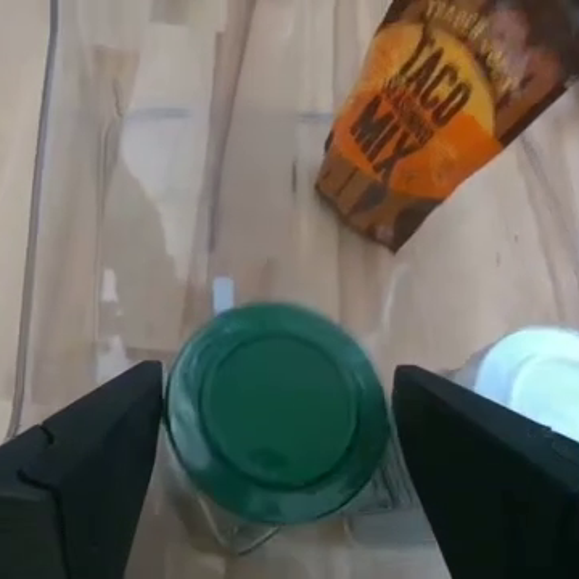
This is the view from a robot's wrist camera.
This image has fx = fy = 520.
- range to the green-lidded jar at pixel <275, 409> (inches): 3.8
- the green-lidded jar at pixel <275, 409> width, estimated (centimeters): 4.3
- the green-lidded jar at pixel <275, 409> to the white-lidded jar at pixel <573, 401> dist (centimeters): 6.8
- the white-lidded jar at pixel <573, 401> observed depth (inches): 4.5
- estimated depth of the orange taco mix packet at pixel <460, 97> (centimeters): 18.7
